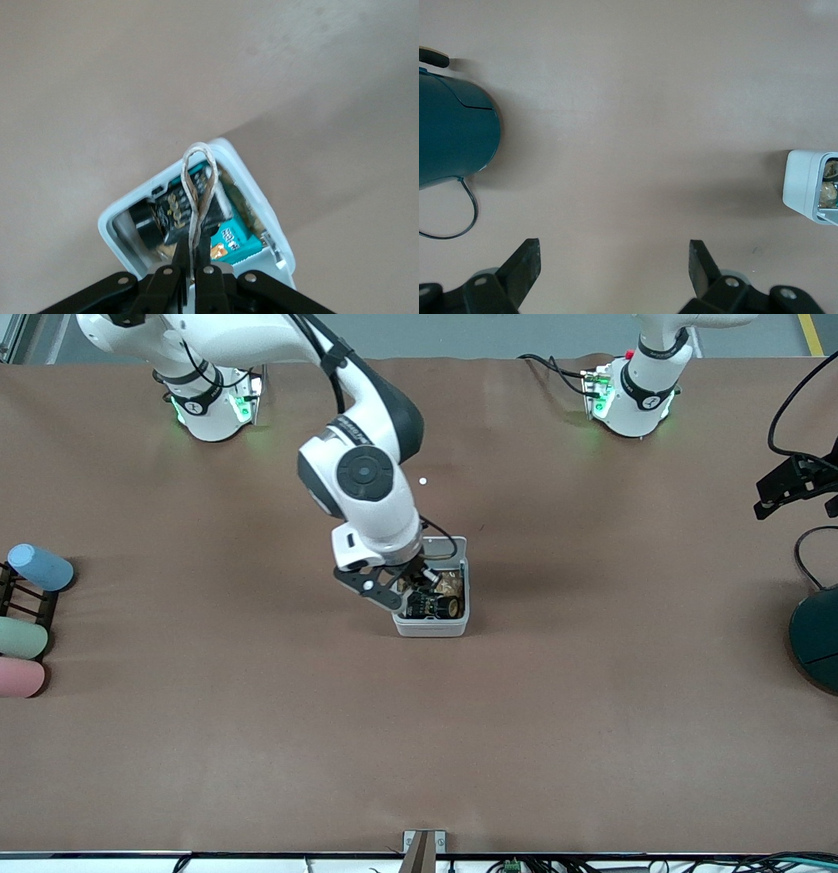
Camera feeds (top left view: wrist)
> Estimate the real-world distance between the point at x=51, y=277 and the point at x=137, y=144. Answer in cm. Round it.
~27 cm
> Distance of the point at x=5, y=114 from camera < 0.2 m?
no
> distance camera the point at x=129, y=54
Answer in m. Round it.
~0.33 m
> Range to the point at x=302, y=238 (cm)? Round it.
~35 cm
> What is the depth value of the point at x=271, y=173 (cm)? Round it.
~34 cm
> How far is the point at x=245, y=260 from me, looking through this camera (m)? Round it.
~0.26 m
